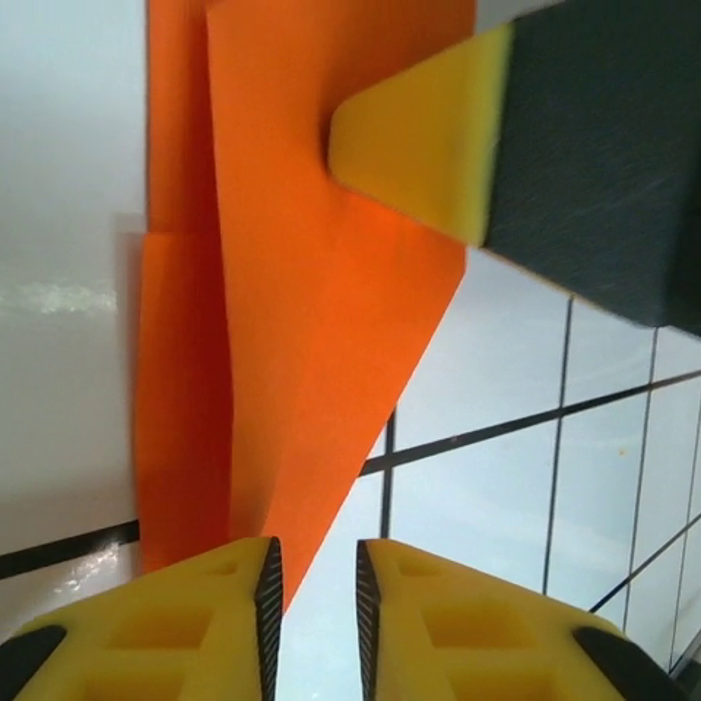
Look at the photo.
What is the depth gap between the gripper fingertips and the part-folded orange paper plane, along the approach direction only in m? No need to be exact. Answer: The gripper's remaining advance to be level with the part-folded orange paper plane is 0.04 meters.
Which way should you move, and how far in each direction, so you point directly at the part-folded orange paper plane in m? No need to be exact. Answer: Aiming the tool tip at the part-folded orange paper plane without moving forward requires 0.00 meters to the left and 0.03 meters up.
